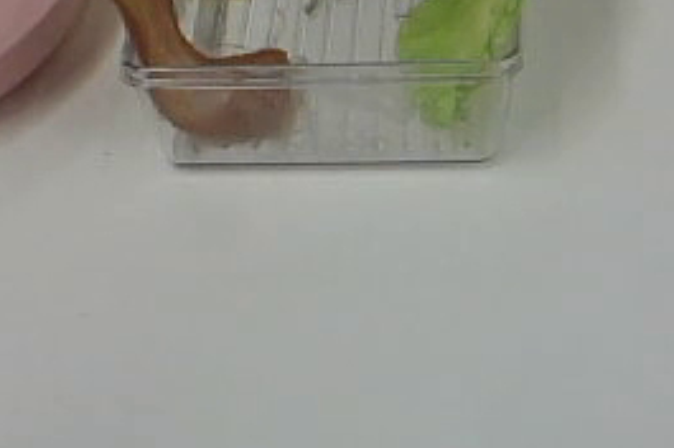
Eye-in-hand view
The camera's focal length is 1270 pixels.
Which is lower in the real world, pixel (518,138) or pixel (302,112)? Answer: pixel (518,138)
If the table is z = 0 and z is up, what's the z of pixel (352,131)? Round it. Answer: roughly 0.02 m
